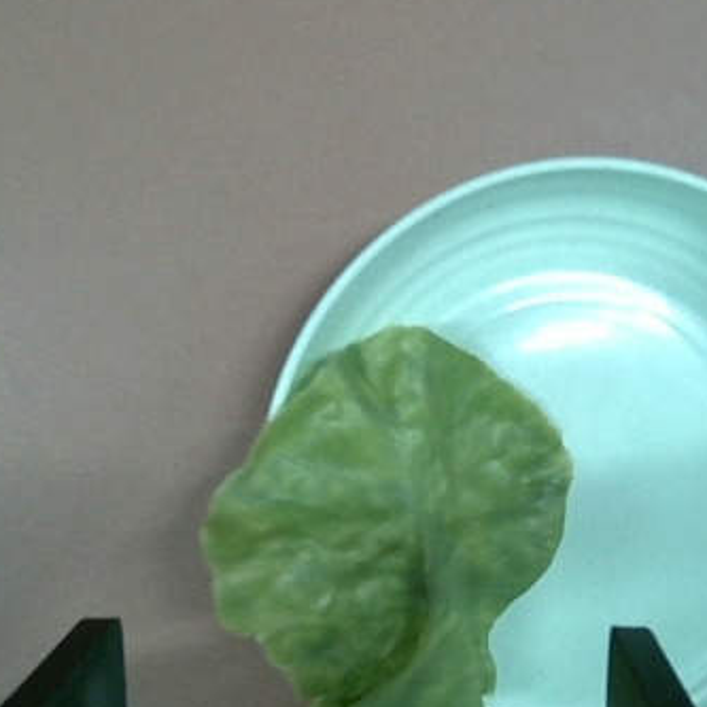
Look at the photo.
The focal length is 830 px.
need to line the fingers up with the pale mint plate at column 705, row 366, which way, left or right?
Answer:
right
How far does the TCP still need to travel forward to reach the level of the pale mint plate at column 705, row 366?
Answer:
4.3 in
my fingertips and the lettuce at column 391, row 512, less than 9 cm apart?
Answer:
yes
